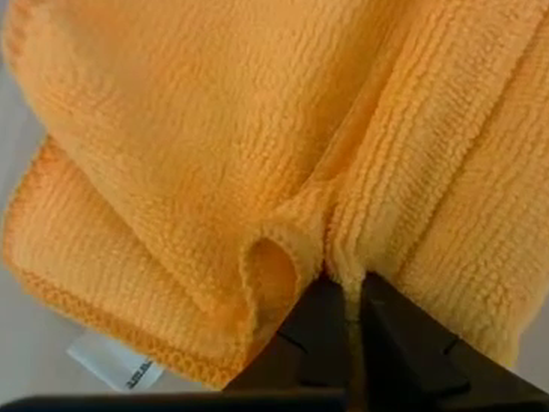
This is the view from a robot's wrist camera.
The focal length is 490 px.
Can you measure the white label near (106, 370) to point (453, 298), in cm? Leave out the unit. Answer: 7.7
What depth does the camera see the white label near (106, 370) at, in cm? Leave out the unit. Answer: 11.0
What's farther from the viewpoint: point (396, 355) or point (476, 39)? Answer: point (476, 39)
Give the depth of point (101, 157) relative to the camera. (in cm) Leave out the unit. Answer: 10.7
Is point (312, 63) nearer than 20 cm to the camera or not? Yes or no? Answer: Yes.
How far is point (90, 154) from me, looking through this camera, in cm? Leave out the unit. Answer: 10.8
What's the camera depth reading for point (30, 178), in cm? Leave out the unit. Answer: 11.2
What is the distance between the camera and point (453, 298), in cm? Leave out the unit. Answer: 9.4
